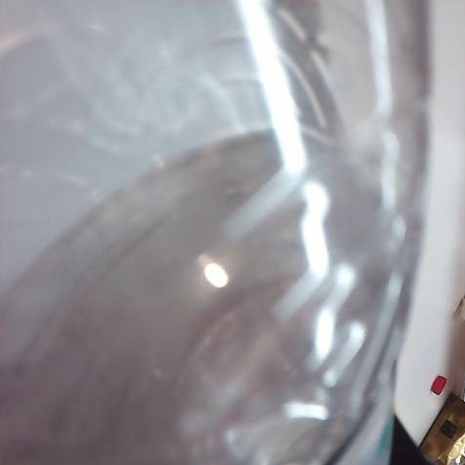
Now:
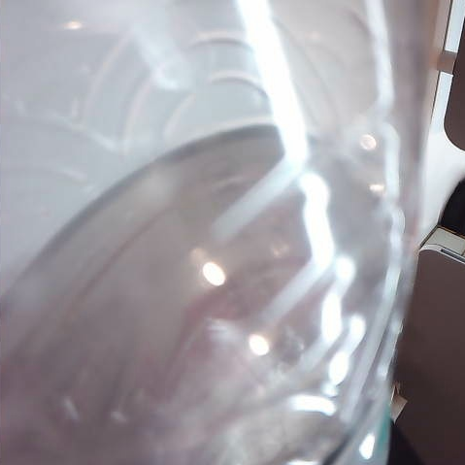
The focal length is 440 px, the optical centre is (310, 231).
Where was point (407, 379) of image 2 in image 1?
out of view
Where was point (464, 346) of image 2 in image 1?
out of view
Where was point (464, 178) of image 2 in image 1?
out of view
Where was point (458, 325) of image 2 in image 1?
out of view
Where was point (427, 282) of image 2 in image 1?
out of view
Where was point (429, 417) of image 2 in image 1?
out of view
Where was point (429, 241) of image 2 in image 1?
out of view
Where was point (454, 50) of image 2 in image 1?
out of view
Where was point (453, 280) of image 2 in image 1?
out of view
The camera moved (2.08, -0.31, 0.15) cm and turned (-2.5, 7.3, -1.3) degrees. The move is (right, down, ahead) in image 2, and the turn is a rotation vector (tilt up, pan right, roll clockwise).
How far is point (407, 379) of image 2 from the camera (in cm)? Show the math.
Match in image 1: out of view, so can't triangulate
Estimated depth ≈ 99.1 cm
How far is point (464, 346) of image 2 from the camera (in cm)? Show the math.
Match in image 1: out of view, so can't triangulate
Estimated depth ≈ 79.6 cm
